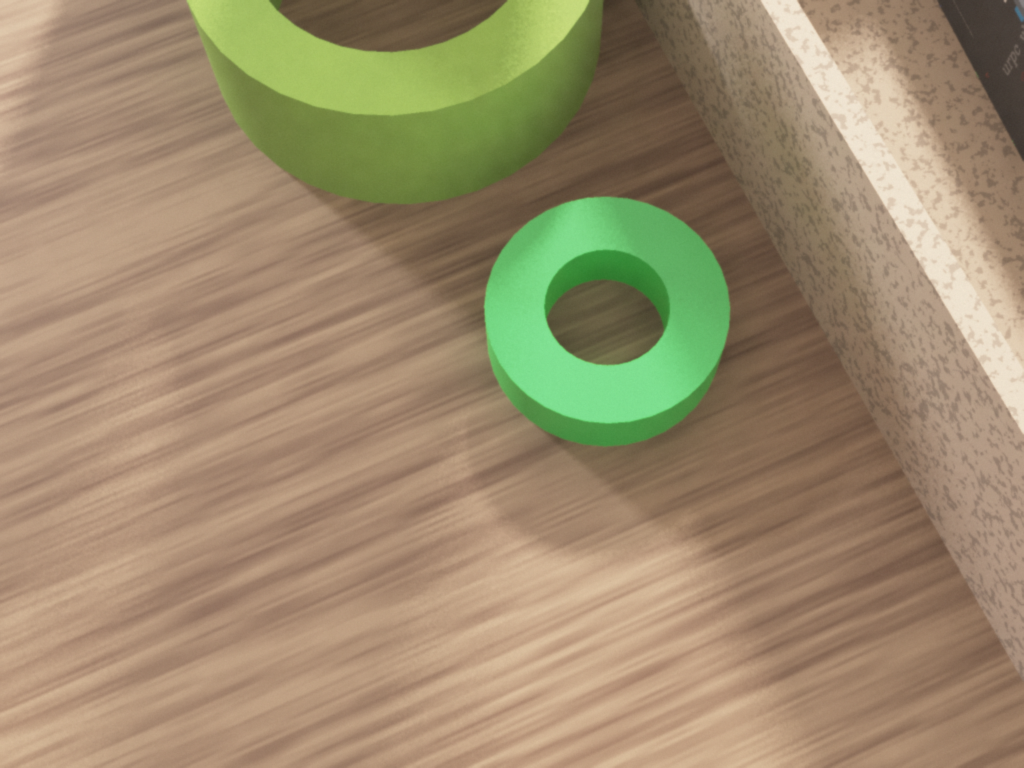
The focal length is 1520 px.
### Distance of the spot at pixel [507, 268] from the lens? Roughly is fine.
The depth is 39 cm.

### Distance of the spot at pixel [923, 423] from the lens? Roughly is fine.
The depth is 36 cm.

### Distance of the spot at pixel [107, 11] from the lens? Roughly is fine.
The depth is 44 cm.

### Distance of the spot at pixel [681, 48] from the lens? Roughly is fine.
The depth is 42 cm.

